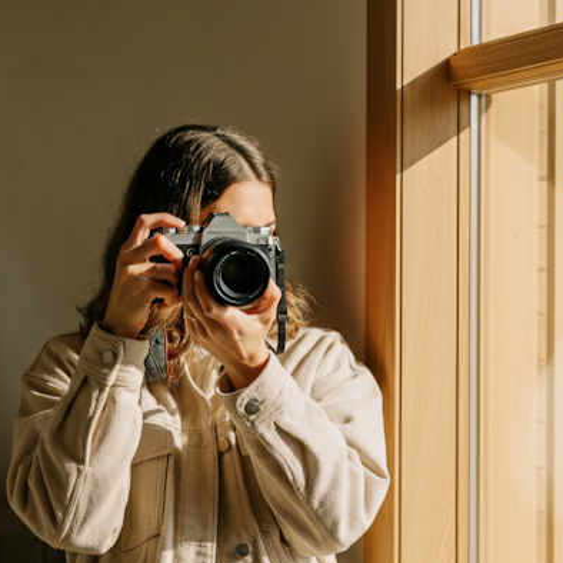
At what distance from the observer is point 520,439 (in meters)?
1.32

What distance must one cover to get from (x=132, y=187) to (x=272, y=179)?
0.62ft

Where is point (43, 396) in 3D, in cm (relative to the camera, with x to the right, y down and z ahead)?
(-29, 14, 117)

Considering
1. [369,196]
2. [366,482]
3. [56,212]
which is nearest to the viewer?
[366,482]

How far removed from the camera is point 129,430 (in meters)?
1.08

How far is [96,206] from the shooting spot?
213 centimetres

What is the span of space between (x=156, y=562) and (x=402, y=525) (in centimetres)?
38

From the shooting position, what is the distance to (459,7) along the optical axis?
1.35 m

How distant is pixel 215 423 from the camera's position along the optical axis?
3.87ft

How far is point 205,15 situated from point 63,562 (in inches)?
45.8

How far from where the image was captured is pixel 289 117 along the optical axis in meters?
1.53

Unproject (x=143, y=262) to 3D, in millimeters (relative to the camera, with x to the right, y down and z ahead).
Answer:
(-153, -22, 1060)

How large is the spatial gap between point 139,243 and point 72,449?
238 mm

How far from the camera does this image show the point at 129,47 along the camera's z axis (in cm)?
202

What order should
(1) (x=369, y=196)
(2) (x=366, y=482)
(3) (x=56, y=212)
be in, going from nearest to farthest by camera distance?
(2) (x=366, y=482) < (1) (x=369, y=196) < (3) (x=56, y=212)

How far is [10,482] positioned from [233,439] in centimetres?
27

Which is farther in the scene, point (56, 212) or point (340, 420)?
point (56, 212)

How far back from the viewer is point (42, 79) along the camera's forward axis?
234 cm

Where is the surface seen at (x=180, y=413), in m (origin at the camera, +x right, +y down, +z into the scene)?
(-0.12, 0.16, 1.19)

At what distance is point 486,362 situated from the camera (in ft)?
4.50

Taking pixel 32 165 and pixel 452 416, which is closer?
pixel 452 416

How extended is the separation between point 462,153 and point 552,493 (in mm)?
480

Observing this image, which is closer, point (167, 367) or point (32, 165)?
point (167, 367)
